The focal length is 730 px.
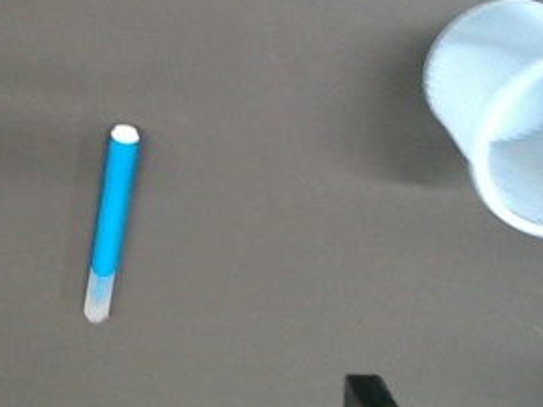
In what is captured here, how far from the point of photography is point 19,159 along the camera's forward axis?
1.343ft

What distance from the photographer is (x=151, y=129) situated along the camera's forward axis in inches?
16.10

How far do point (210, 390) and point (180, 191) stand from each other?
0.155 metres

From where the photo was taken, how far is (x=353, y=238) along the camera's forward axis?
45.6cm

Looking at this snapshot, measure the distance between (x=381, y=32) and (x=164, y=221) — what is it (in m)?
0.165

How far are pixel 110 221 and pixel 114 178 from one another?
0.030m

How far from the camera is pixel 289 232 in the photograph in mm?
450

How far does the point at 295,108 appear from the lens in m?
0.411

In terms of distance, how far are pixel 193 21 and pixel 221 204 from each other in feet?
0.368

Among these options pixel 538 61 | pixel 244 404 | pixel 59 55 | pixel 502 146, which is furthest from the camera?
pixel 244 404

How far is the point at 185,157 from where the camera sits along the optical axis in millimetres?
420

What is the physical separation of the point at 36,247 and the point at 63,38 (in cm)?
13.6

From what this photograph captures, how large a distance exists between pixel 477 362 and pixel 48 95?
327 millimetres

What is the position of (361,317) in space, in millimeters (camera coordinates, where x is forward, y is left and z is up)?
(486, -55, -72)

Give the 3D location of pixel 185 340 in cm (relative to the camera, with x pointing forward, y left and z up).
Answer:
(48.3, 5.7, -8.9)

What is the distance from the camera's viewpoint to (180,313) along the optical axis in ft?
1.550

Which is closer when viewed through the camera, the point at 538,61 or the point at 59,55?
the point at 538,61

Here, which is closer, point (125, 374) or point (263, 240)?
point (263, 240)

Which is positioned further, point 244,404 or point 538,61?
point 244,404

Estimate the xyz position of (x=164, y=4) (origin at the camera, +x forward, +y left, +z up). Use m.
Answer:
(0.375, 0.056, 0.105)

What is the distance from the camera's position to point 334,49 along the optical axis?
397mm

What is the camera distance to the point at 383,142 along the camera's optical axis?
427 mm

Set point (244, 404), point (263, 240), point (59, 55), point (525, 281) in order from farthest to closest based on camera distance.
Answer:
point (244, 404), point (525, 281), point (263, 240), point (59, 55)
